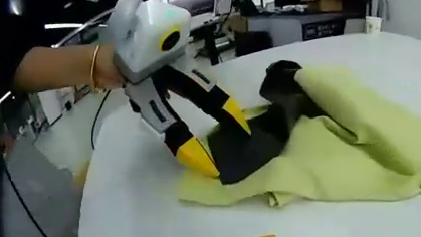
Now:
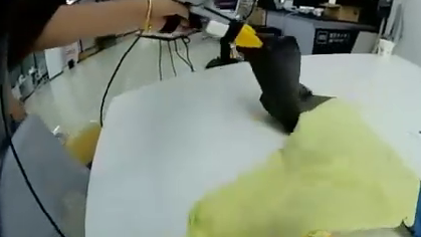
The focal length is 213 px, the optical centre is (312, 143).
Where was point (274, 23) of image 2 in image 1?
[259, 27]
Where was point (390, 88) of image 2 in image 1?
[386, 58]
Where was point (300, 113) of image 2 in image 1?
moved
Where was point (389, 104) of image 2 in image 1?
[388, 72]
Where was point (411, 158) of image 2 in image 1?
out of view
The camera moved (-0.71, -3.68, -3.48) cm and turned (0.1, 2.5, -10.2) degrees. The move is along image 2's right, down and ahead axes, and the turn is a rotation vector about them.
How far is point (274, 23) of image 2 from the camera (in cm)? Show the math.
Same point in image 1: (259, 27)
Lens distortion: too large to triangulate
Depth ≈ 241.7 cm
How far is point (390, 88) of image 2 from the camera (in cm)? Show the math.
Same point in image 1: (386, 58)
Lens distortion: too large to triangulate
Depth ≈ 56.5 cm
